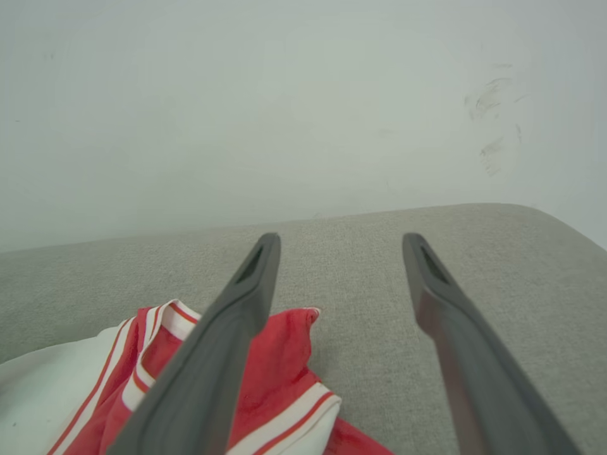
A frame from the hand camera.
Prompt: What's the distance to the surface at (94, 373) from the camera position?
(A) 23.6 cm
(B) 47.6 cm
Response: (A) 23.6 cm

Prompt: What's the distance to the surface at (62, 171) from the camera position?
(A) 60.6 cm
(B) 113.0 cm
Response: (A) 60.6 cm

Prompt: What's the distance to the surface at (382, 387) from the camera position?
(A) 34.4 cm
(B) 19.4 cm
Response: (B) 19.4 cm

Prompt: What's the distance to the surface at (42, 25) from the camera position?
(A) 49.0 cm
(B) 224.0 cm
(C) 104.8 cm
(D) 479.1 cm
Response: (A) 49.0 cm

Prompt: What's the distance to the surface at (600, 281) from the camera position?
(A) 44.5 cm
(B) 24.6 cm
Response: (B) 24.6 cm

Prompt: What's the distance to the surface at (187, 187) from the camera position?
(A) 60.9 cm
(B) 87.0 cm
Response: (A) 60.9 cm

Prompt: How far is the surface at (487, 76) from the surface at (94, 373)?
(A) 32.3 cm
(B) 64.1 cm
(C) 126.9 cm
Response: (B) 64.1 cm

